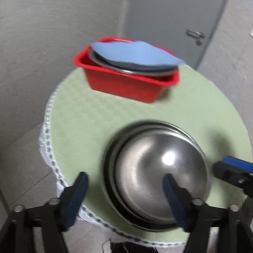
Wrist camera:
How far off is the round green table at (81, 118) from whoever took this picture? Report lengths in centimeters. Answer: I'd say 24.9 centimeters.
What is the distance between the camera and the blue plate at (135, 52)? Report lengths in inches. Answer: About 12.3 inches.
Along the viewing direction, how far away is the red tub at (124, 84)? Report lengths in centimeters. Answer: Looks like 25.6 centimeters.
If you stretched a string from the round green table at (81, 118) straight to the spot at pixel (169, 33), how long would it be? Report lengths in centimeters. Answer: 88.9 centimeters or so.
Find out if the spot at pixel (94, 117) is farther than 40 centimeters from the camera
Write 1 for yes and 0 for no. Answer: 0
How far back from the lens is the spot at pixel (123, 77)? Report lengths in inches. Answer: It's 9.4 inches away.
